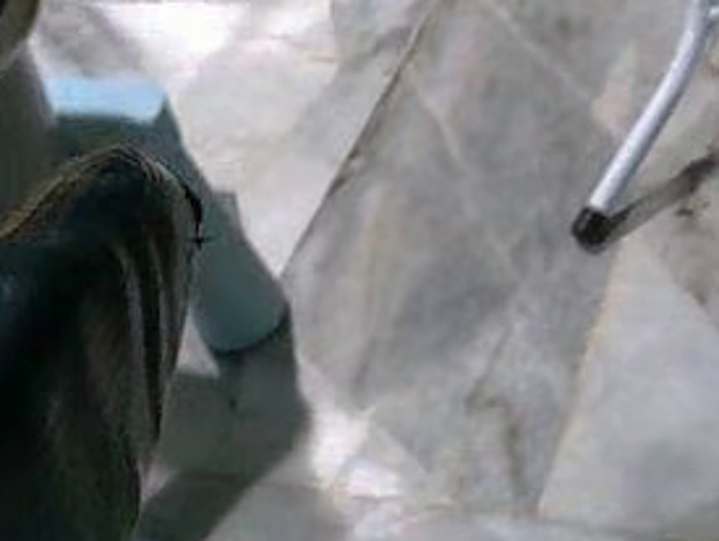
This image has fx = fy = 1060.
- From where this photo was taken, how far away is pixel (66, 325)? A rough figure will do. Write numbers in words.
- seventy-one millimetres
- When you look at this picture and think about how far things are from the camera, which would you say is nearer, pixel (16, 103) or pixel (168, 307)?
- pixel (168, 307)
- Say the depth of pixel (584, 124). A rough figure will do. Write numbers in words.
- one thousand eighty-seven millimetres
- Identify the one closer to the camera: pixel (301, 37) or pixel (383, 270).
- pixel (383, 270)
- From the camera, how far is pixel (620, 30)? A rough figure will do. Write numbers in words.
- one thousand one hundred sixty-eight millimetres
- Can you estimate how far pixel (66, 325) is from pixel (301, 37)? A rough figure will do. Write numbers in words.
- one thousand two hundred four millimetres
